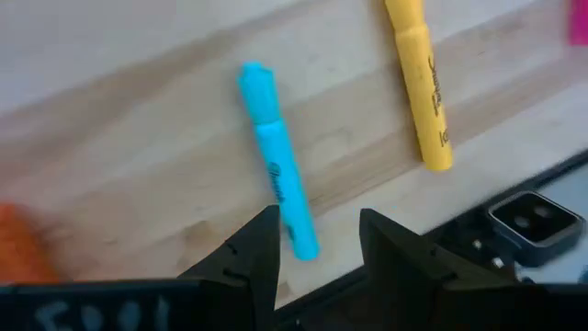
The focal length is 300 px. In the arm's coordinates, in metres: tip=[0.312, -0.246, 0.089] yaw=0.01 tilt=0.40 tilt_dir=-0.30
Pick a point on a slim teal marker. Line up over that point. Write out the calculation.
Slim teal marker: at (275, 184)
Going straight down, the gripper lands at: (276, 161)
Error right in the picture ≈ 0.000 m
Error up in the picture ≈ -0.015 m
Picture right, in the arm's axes = (cos(yaw), sin(yaw)) = (cos(0.01), sin(0.01)) = (1.000, 0.010)
Picture up, in the arm's axes = (-sin(yaw), cos(yaw)) = (-0.010, 1.000)
Move = error right × picture right + error up × picture up = 0.000 × (1.000, 0.010) + (-0.015) × (-0.010, 1.000) = (0.000, -0.015) m
Goal = tip + move = (0.312, -0.246) + (0.000, -0.015) = (0.312, -0.261) m
Distance to move = √(0.000² + (-0.015)²) = 0.015 m
Lined up to begin with (within 0.02 m)? 0.015 < 0.02, so yes
